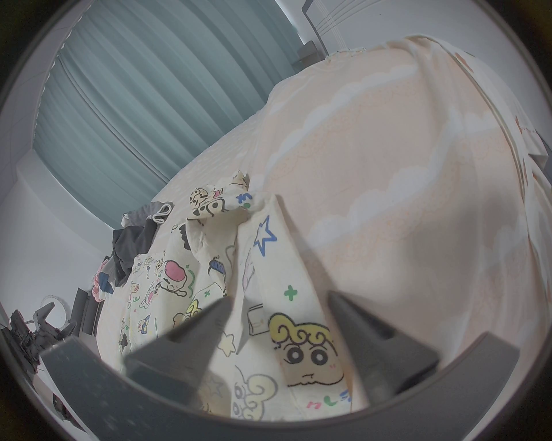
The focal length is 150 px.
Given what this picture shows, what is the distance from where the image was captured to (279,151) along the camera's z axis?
0.12m

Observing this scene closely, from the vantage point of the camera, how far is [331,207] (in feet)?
0.26

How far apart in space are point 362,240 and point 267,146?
0.385 feet

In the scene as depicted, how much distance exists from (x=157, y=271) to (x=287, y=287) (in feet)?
1.02

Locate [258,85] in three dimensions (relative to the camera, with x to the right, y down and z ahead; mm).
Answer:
(-129, -1062, 912)

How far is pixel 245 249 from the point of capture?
122 millimetres

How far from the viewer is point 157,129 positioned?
0.96 m

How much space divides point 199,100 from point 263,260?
54.94 inches

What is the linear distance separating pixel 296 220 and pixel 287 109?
0.12 m

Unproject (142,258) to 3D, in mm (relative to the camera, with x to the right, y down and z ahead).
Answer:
(-412, 118, 357)

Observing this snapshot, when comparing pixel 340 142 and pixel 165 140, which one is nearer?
pixel 340 142

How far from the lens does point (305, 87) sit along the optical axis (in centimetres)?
12.3

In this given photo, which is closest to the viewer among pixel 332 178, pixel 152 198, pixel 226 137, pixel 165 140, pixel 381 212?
pixel 381 212

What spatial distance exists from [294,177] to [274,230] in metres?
0.04

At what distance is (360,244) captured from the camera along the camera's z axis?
0.216ft

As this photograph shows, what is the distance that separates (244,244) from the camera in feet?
0.41

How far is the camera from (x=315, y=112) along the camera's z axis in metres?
0.10

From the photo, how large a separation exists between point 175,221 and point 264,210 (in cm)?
38.4

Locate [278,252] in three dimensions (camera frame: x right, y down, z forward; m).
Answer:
(0.002, 0.019, 0.086)

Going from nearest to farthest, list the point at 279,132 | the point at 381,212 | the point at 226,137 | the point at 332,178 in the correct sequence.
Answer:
the point at 381,212, the point at 332,178, the point at 279,132, the point at 226,137

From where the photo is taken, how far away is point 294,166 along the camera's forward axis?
4.00 inches

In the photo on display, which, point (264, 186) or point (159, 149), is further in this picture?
point (159, 149)
